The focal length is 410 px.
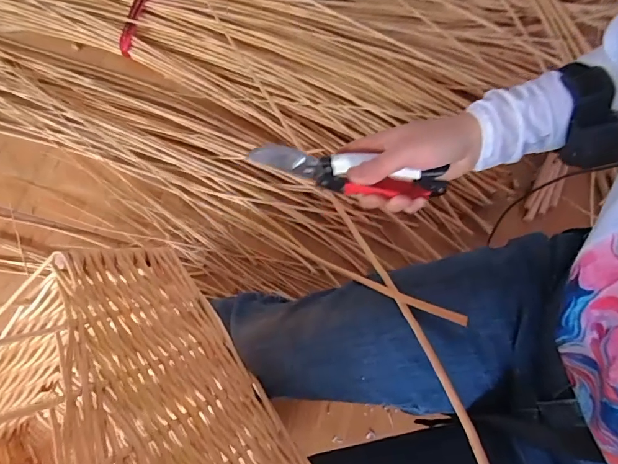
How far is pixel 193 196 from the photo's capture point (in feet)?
2.926

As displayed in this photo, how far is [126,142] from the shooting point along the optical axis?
0.934m

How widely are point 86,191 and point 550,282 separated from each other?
89.7 centimetres

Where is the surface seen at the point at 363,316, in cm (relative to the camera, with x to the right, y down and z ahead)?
(5.7, 8.9, 43.3)

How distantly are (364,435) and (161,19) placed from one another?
40.15 inches

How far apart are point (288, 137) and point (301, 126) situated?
1.52 inches

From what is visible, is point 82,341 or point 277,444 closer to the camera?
point 82,341

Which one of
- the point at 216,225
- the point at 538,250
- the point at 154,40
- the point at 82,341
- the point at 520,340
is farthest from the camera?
the point at 154,40

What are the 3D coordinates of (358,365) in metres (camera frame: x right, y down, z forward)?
(0.052, 0.139, 0.427)

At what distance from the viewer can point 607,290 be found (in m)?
0.302

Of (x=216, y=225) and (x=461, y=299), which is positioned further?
(x=216, y=225)

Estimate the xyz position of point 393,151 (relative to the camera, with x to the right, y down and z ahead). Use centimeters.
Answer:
(7.7, -7.3, 37.5)

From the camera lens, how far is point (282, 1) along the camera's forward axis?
98.8 centimetres

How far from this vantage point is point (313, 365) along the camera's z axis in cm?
42.4

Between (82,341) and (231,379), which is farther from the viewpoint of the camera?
(231,379)

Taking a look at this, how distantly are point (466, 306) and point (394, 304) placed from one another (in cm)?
7.4

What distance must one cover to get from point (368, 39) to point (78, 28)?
737 mm

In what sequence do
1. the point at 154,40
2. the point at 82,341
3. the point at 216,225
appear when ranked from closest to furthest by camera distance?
1. the point at 82,341
2. the point at 216,225
3. the point at 154,40

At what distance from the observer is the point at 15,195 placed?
0.923 m

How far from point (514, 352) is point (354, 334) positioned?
159mm

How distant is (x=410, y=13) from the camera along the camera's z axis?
100.7 cm

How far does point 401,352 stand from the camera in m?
0.425

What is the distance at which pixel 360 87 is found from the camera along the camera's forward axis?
2.923ft
